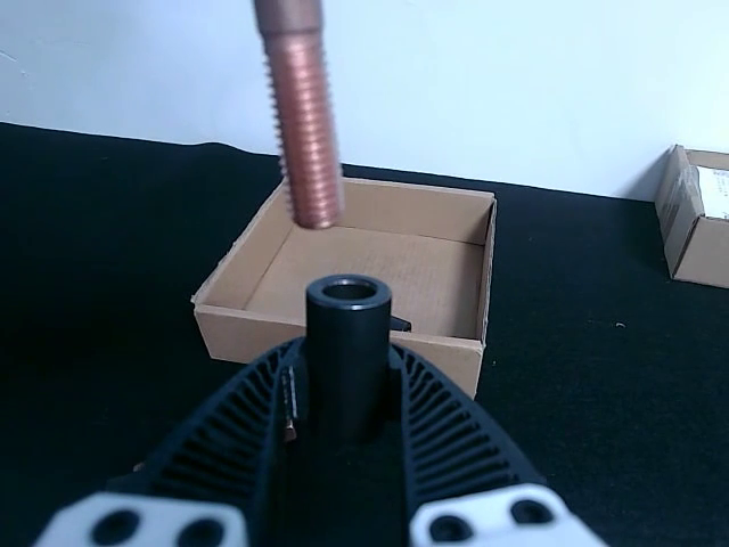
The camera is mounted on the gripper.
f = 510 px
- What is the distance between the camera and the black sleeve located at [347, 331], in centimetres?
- 10.9 cm
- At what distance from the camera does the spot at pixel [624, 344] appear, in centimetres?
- 30.7 cm
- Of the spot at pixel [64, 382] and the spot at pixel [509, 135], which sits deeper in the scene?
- the spot at pixel [509, 135]
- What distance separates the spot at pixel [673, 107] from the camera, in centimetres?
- 38.6 cm
